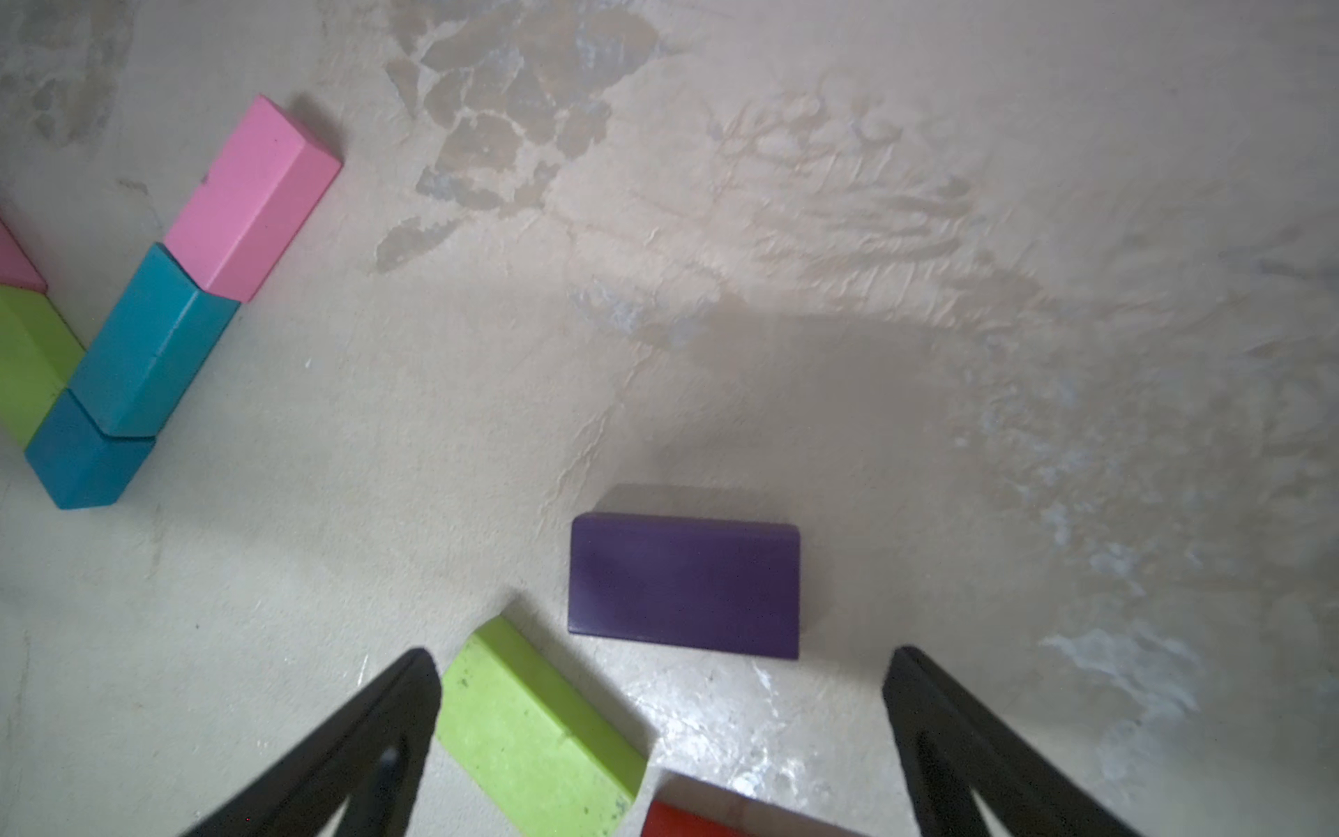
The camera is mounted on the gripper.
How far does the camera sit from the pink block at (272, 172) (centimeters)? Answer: Close to 15.9 centimeters.
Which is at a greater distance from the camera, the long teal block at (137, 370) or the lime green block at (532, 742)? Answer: It's the long teal block.
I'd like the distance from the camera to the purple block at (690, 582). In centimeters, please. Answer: It's roughly 12.2 centimeters from the lens.
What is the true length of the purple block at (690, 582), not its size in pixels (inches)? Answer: About 2.4 inches.
